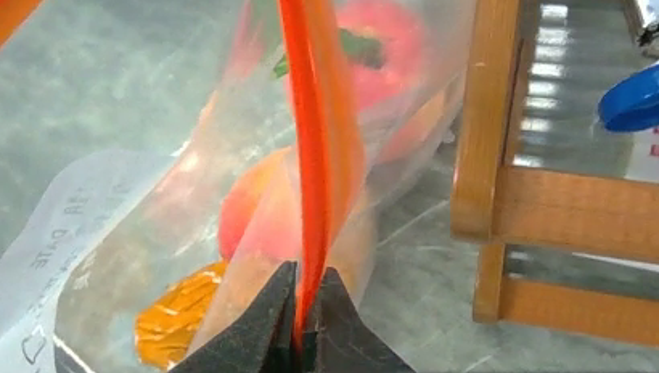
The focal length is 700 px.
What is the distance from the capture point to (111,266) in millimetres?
399

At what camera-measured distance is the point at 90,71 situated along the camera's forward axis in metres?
0.409

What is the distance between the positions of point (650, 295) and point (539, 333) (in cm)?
5.4

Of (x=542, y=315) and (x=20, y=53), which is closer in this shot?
(x=542, y=315)

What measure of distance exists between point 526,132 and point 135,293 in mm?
274

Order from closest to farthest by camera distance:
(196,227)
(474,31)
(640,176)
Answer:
(474,31), (640,176), (196,227)

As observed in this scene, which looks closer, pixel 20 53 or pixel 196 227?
pixel 196 227

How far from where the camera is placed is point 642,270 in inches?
11.94

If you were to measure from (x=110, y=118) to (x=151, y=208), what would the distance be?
0.059 m

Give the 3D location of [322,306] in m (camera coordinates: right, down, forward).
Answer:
(-0.001, 0.019, 0.113)

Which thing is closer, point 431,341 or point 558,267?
point 558,267

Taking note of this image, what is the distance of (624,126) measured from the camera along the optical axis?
6.80 inches

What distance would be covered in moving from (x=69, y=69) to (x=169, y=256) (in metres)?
0.128

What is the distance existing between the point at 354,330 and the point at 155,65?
0.327m

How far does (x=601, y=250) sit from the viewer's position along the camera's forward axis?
0.179 m

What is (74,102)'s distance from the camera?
411 mm

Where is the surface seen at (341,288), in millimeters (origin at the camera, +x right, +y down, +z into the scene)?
(2, 18, 123)

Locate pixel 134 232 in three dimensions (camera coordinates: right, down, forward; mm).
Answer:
(-111, 26, 396)

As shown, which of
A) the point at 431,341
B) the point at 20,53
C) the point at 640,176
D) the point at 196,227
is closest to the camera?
the point at 640,176

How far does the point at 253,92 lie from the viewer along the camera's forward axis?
380mm

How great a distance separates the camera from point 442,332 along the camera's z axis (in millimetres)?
344

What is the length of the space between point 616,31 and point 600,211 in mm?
46

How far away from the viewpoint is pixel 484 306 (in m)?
0.306
